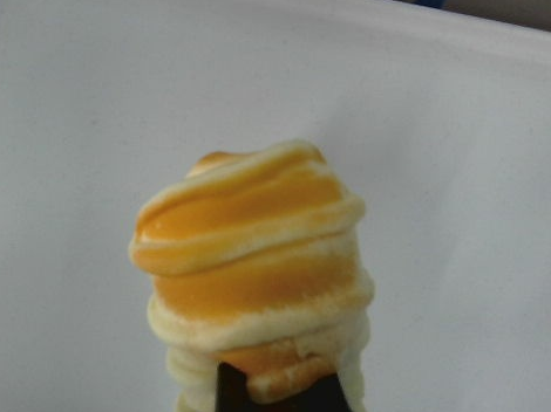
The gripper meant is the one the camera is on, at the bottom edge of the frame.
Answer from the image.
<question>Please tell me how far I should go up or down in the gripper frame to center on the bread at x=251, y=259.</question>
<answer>Up 4.4 centimeters.</answer>
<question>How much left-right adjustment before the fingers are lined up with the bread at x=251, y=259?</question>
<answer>Left 0.8 centimeters.</answer>
